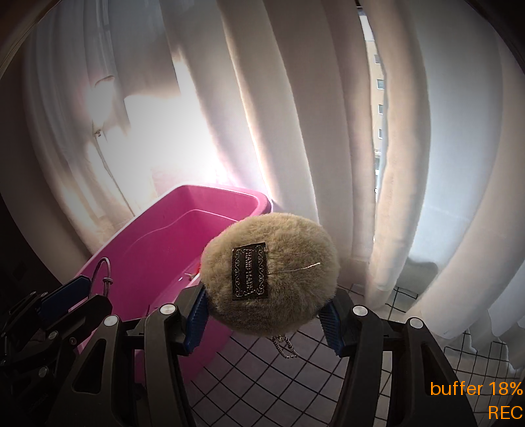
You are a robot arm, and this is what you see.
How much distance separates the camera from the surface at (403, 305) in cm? 27.4 centimetres
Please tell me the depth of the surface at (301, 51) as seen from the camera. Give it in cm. 17.4 centimetres
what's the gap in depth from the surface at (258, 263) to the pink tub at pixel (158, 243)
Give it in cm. 29.5 centimetres
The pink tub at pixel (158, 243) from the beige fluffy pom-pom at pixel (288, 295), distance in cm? 38.1 centimetres
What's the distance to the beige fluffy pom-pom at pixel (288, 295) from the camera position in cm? 8.3 centimetres
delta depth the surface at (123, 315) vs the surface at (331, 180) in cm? 4.3 centimetres
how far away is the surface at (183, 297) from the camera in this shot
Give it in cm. 8.6 centimetres
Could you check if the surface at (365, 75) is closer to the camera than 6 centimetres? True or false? False
